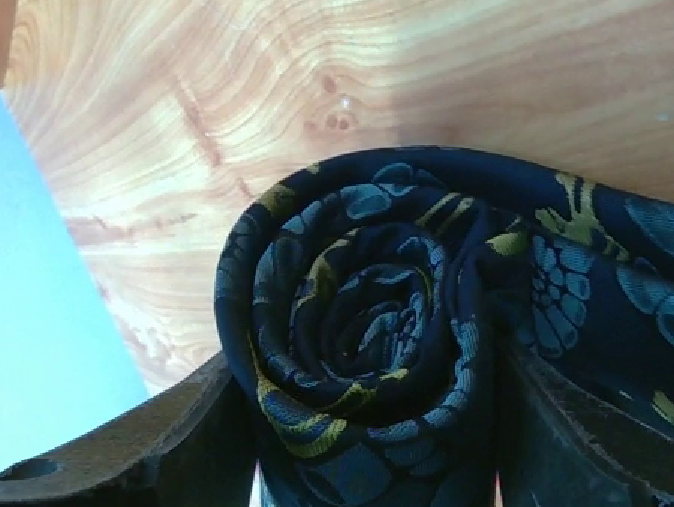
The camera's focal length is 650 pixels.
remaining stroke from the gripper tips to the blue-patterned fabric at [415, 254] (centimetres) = 0.6
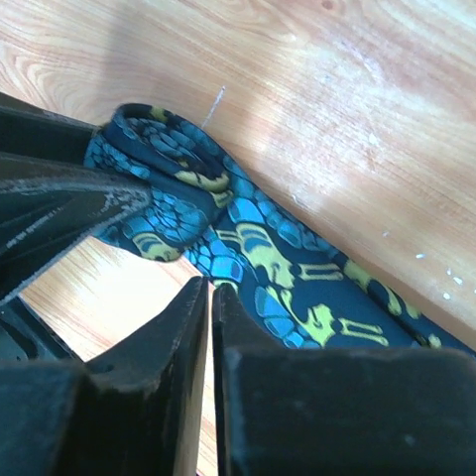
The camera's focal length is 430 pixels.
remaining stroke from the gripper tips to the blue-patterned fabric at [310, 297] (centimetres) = 1.1
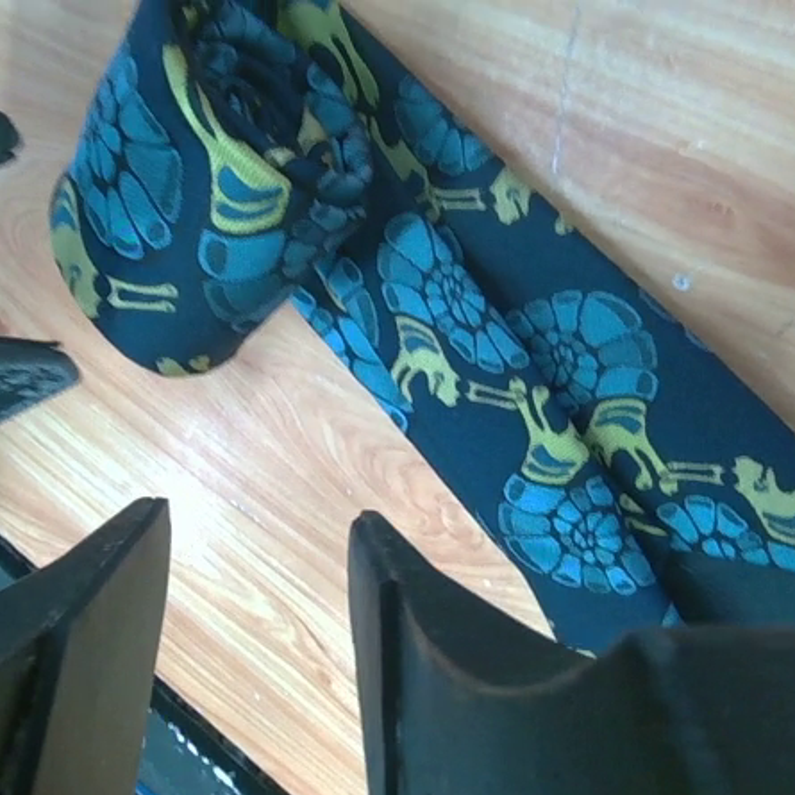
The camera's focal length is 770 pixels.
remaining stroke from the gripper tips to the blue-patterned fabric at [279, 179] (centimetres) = 4.6
